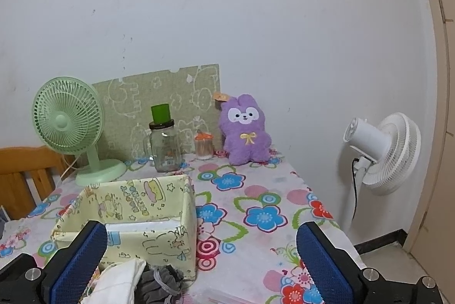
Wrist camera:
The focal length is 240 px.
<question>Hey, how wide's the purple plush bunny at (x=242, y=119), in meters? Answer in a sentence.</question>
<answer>The purple plush bunny at (x=242, y=119) measures 0.120 meters across.</answer>
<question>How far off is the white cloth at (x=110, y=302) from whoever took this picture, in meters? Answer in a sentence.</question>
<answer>From the viewpoint of this photo, the white cloth at (x=110, y=302) is 0.207 meters away.</answer>
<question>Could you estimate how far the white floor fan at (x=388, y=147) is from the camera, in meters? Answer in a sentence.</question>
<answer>The white floor fan at (x=388, y=147) lies at roughly 0.582 meters from the camera.</answer>
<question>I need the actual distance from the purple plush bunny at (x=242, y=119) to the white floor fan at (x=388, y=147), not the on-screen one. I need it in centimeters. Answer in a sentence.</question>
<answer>The real-world distance between the purple plush bunny at (x=242, y=119) and the white floor fan at (x=388, y=147) is approximately 48.9 centimeters.</answer>
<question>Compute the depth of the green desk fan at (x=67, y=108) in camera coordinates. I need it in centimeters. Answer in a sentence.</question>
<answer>The green desk fan at (x=67, y=108) is at a depth of 51.8 centimeters.</answer>
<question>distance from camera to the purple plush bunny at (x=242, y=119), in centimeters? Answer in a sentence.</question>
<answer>The purple plush bunny at (x=242, y=119) sits 66.2 centimeters from the camera.</answer>
